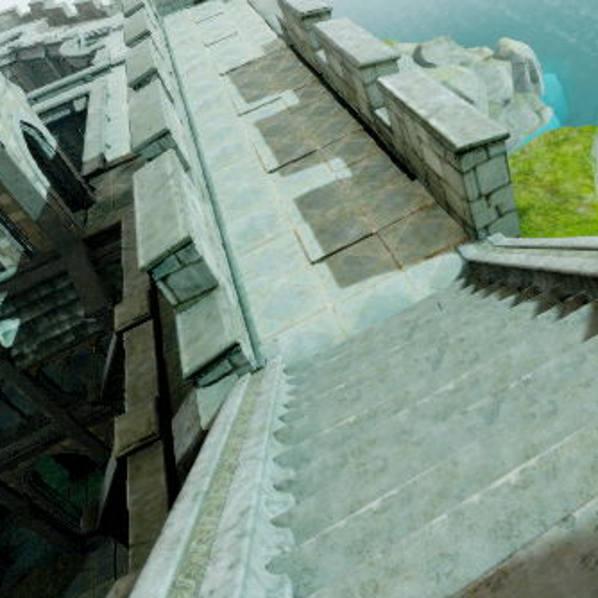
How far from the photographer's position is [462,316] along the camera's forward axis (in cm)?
476

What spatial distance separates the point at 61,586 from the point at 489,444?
996 inches

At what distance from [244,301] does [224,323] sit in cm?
100

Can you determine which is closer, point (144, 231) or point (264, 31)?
point (144, 231)

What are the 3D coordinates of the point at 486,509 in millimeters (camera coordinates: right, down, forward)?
(683, 740, 2143)

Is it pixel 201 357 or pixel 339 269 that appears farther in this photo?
pixel 339 269

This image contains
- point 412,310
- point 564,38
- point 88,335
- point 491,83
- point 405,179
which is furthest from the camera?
point 564,38

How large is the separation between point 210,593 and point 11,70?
5200 cm

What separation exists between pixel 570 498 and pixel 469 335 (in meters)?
2.05

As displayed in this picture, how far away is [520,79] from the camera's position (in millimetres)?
42332

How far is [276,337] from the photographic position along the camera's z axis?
6669mm

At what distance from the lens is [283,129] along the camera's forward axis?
33.2 feet

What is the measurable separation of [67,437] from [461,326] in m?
19.7

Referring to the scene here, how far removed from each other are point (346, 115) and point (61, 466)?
23.6 m

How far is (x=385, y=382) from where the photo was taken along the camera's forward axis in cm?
405

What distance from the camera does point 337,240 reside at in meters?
7.40

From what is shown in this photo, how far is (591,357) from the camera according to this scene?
2.82 m

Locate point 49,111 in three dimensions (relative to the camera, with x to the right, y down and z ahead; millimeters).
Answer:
(-12932, -9964, 30765)

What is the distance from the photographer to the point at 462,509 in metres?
2.18

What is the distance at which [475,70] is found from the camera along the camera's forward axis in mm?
38878

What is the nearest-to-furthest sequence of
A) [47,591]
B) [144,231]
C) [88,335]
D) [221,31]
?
1. [144,231]
2. [221,31]
3. [88,335]
4. [47,591]

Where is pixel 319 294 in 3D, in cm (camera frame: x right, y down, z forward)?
(27, -9, 687)
